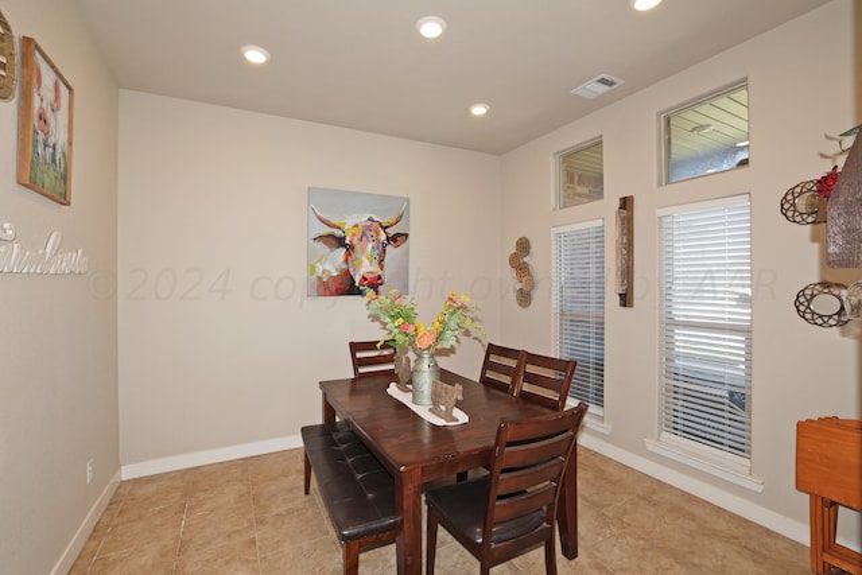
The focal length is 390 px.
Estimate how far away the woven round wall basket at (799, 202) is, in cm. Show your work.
Opposite edges: (803, 180), (803, 225)
Physical size ≈ 24.8 cm
Size in the image = 225 - 180 = 45 px
Distance from the camera = focal length · physical size / size in the image = 390 · 24.8 / 45 = 214.9 cm
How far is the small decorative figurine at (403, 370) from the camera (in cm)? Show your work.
Opposite edges: (401, 349), (404, 390)
Physical size ≈ 27.1 cm
Size in the image = √((404 - 401)² + (390 - 349)²) = 41 px
Distance from the camera = focal length · physical size / size in the image = 390 · 27.1 / 41 = 257.8 cm
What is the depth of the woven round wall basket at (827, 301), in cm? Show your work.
Opposite edges: (793, 304), (845, 305)
Physical size ≈ 28.2 cm
Size in the image = √((845 - 793)² + (305 - 304)²) = 52 px
Distance from the camera = focal length · physical size / size in the image = 390 · 28.2 / 52 = 211.5 cm
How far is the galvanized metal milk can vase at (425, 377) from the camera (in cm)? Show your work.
Opposite edges: (426, 349), (424, 406)
Physical size ≈ 32.2 cm
Size in the image = √((426 - 424)² + (406 - 349)²) = 57 px
Distance from the camera = focal length · physical size / size in the image = 390 · 32.2 / 57 = 220.3 cm
